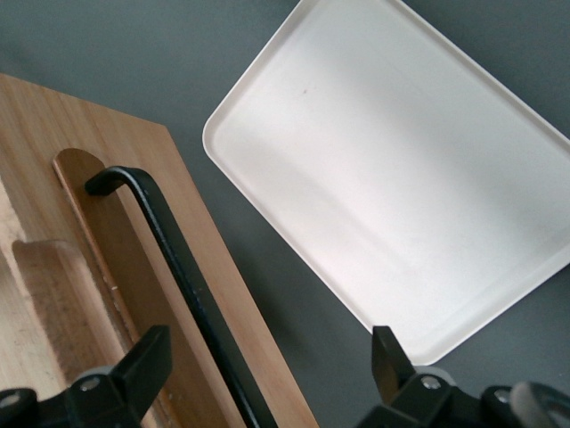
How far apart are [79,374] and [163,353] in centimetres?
3.6

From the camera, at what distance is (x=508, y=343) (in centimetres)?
35.0

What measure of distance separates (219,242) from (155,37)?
1.162ft

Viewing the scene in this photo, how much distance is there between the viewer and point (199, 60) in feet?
1.446

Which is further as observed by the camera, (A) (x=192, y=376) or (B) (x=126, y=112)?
(B) (x=126, y=112)

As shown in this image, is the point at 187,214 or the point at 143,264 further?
the point at 187,214

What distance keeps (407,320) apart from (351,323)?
0.208 feet

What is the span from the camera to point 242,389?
0.151 m

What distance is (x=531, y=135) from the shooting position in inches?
12.97

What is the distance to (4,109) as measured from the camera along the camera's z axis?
0.158 meters

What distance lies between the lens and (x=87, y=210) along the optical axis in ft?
0.546

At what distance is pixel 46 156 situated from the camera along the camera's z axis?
16.4cm

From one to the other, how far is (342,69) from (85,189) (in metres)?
0.306

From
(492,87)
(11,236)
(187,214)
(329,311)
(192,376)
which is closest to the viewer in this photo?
(11,236)

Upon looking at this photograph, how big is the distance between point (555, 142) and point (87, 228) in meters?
0.392

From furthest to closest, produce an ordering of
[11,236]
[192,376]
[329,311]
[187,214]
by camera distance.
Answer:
[329,311]
[187,214]
[192,376]
[11,236]

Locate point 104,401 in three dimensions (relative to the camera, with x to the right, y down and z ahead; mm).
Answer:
(-48, 49, 89)

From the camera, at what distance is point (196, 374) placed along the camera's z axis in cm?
16.9

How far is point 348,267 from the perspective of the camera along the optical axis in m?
0.398

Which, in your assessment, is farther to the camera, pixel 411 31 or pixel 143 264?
pixel 411 31

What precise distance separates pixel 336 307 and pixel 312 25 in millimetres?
328

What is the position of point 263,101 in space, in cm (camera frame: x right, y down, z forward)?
(-3.1, -13.8, 41.7)

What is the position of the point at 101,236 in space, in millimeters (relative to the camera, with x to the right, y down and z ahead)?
(-91, 11, 165)
